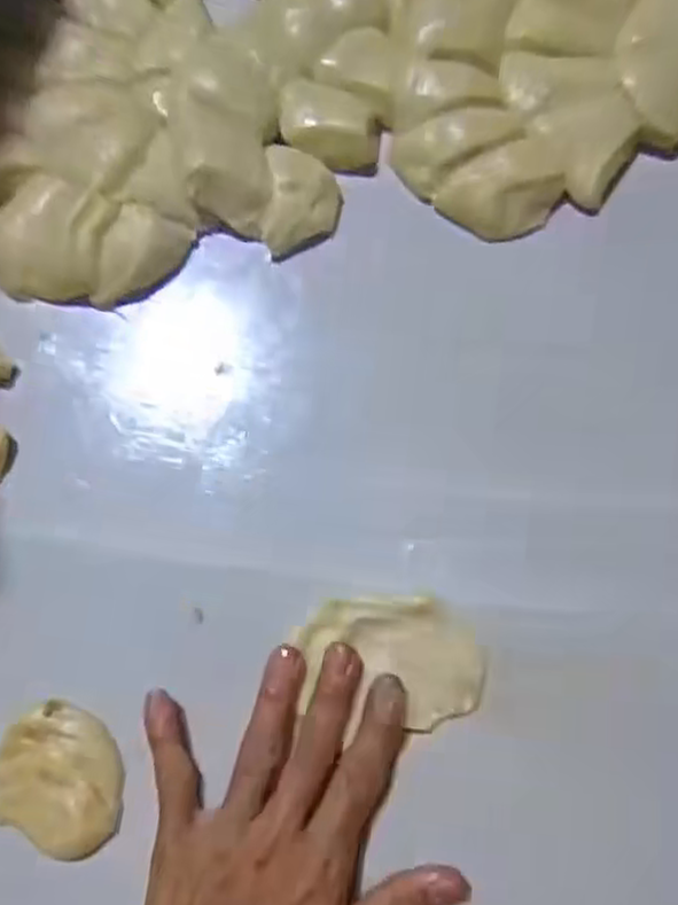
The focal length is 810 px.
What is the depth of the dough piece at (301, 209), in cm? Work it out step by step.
Edges: (283, 145), (283, 260)
Real size ≈ 5.5 cm
Size in the image = 260 − 145 = 115 px
Depth = focal length × real size / size in the image = 810 × 5.5 / 115 = 38.7 cm
